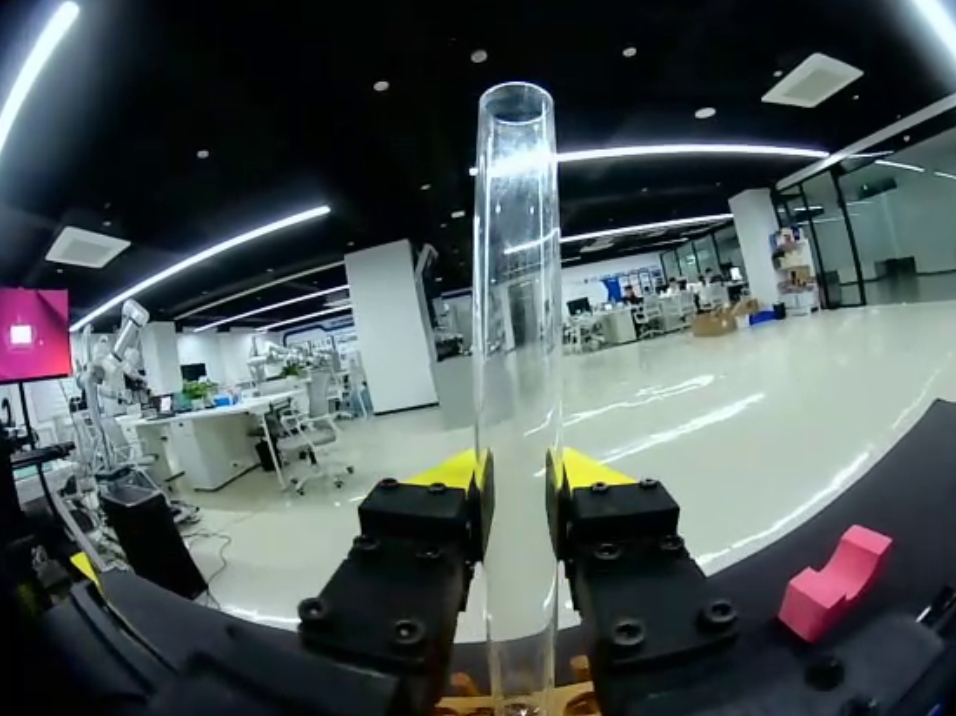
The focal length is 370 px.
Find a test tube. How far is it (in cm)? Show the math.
Location: (515, 304)
Edge pixels: (477, 410), (560, 408)
Apparent size = √((560 − 477)² + (410 − 408)²) = 83 px
True size ≈ 2.1 cm
Distance = focal length × true size / apparent size = 370 × 2.1 / 83 = 9.4 cm
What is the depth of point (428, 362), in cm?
479.3
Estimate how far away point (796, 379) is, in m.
2.617
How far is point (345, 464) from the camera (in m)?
2.741
